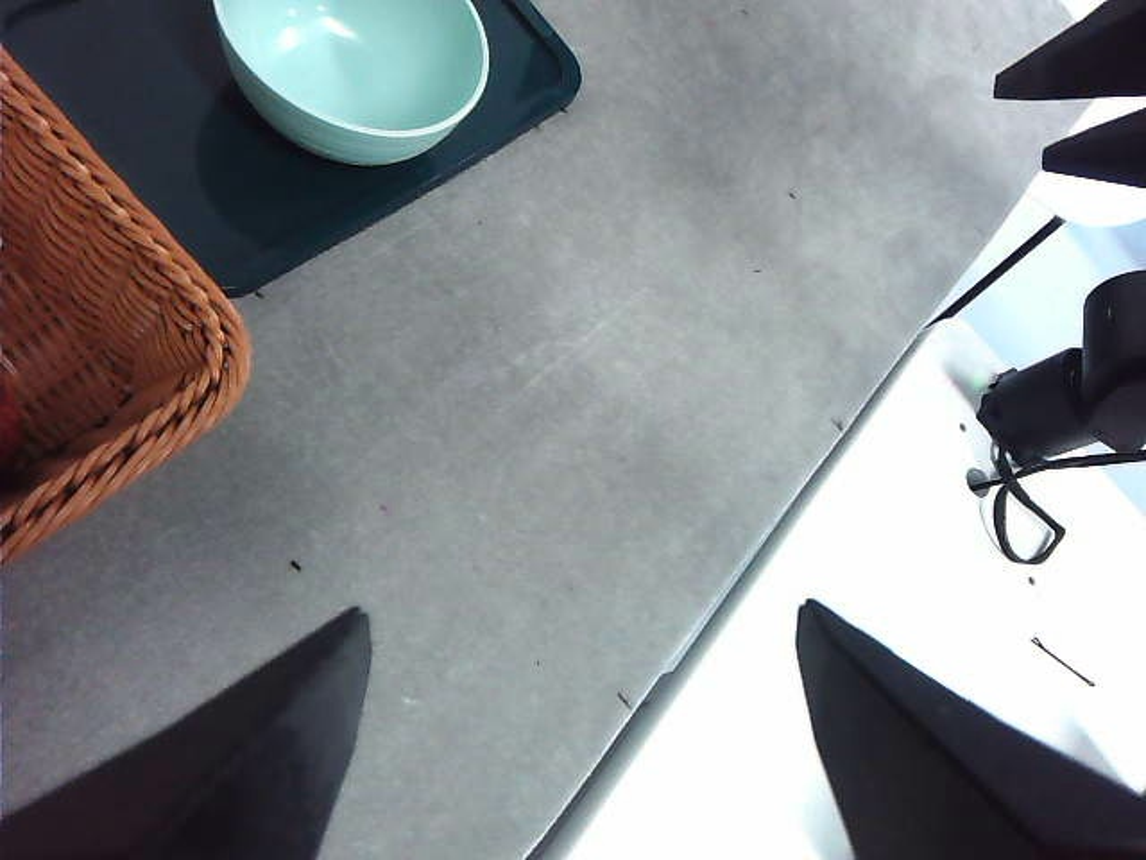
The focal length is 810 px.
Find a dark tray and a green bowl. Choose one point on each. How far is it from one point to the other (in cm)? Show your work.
Dark tray: at (518, 81), depth ≈ 46.6 cm
Green bowl: at (353, 74), depth ≈ 42.1 cm
Difference across the image ≈ 8.2 cm
Depth difference = 46.6 - 42.1 = 4.5 cm
Straight-line distance = sqrt(difference across the image^2 + depth difference^2) = sqrt(8.2^2 + 4.5^2) = 9.4 cm
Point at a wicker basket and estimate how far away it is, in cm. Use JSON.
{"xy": [110, 357], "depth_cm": 31.9}
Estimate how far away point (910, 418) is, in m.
0.517
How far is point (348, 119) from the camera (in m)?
0.410
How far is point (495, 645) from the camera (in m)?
0.357
